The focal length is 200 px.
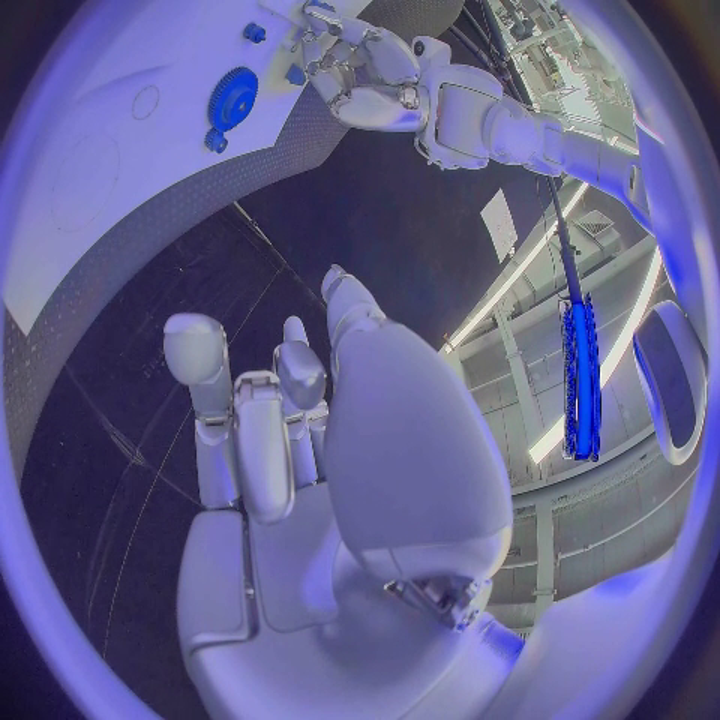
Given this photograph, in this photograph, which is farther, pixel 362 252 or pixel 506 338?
pixel 506 338

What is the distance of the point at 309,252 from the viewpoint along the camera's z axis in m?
0.915

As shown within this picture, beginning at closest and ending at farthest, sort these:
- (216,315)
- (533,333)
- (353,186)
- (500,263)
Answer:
(216,315) → (353,186) → (500,263) → (533,333)

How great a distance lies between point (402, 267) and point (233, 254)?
81.2 cm

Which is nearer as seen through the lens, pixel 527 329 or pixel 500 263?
pixel 500 263

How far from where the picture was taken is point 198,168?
6.15 inches

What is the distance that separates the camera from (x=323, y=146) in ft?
1.517

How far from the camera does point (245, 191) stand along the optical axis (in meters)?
0.304

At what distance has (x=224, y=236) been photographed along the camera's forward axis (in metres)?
0.654

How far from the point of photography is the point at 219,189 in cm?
23.0

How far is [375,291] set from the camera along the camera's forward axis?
1.038 metres

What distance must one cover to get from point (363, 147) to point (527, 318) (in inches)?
105.85

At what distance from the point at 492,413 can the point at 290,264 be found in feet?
9.266

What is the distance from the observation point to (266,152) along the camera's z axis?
0.265m

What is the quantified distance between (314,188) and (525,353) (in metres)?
2.805

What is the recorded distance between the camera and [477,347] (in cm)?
288.9

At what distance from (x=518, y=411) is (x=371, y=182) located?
2649mm

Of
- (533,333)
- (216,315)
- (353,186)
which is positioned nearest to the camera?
(216,315)

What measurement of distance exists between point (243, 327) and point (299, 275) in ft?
1.221

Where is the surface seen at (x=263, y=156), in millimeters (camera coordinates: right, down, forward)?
(-161, -289, 269)

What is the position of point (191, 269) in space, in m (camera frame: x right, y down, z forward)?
(-0.582, -0.259, 0.557)

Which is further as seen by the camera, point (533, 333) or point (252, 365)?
point (533, 333)

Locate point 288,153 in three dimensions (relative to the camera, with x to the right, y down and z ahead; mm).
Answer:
(-142, -360, 340)
